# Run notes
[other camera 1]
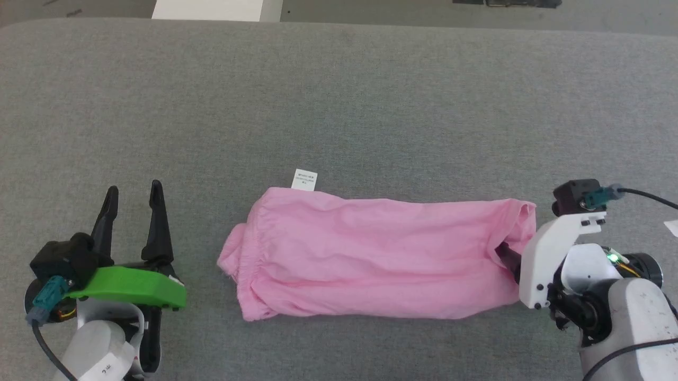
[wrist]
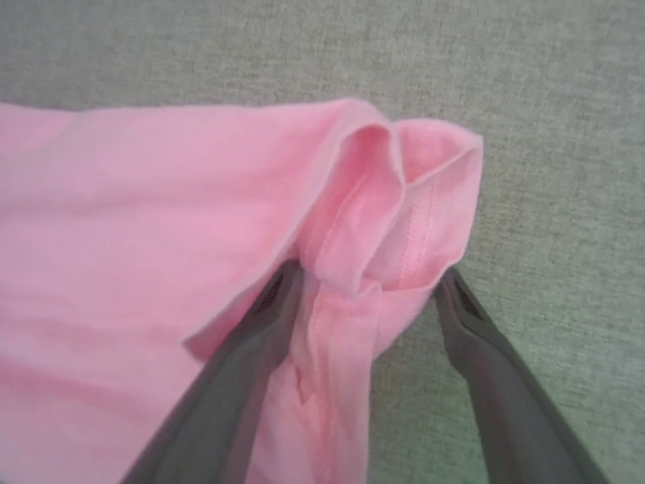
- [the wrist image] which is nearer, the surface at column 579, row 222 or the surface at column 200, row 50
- the surface at column 579, row 222
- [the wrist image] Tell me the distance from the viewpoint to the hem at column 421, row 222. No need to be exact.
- approximately 9 cm
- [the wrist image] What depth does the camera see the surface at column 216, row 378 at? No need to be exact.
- approximately 7 cm
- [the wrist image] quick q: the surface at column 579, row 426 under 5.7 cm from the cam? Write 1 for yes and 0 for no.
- 0
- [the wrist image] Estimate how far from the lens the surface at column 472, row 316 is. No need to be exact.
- approximately 8 cm
